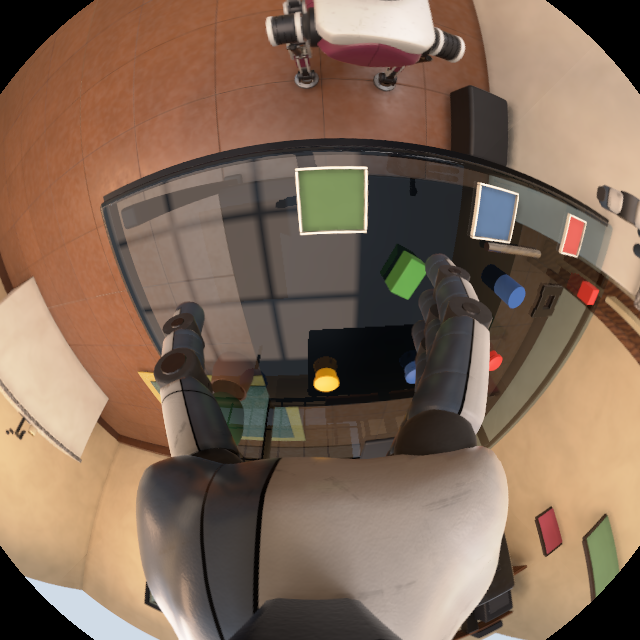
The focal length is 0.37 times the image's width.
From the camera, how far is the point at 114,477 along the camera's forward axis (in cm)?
200.5

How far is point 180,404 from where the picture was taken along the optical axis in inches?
2.66

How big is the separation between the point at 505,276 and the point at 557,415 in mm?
1752

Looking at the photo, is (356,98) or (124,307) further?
(124,307)

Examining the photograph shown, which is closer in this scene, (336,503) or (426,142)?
(336,503)

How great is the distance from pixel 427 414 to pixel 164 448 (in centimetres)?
383.0

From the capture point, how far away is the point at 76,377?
1.456 meters

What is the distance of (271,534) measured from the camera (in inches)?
0.81

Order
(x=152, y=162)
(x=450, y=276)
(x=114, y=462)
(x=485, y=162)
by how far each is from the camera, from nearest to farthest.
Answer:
1. (x=450, y=276)
2. (x=485, y=162)
3. (x=152, y=162)
4. (x=114, y=462)

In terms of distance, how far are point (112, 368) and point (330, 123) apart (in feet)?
8.190

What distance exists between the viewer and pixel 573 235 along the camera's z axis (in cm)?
29.0

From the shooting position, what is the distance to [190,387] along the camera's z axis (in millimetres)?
75

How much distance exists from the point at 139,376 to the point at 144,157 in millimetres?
1736

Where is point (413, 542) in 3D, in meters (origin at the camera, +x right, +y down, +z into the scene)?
(0.012, 0.029, 0.019)

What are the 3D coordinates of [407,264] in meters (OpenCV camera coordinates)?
(0.127, -0.081, 0.321)

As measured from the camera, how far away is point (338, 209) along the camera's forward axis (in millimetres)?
302

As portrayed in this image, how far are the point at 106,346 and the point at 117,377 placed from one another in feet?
1.438

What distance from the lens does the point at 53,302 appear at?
3.665ft

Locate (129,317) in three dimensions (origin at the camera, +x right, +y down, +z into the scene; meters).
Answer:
(-1.308, -0.017, 1.252)

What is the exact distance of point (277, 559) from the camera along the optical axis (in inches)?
0.69

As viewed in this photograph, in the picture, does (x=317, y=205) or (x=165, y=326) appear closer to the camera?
(x=165, y=326)

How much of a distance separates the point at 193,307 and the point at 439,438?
13.6 centimetres

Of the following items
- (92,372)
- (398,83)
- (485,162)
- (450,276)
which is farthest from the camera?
(92,372)
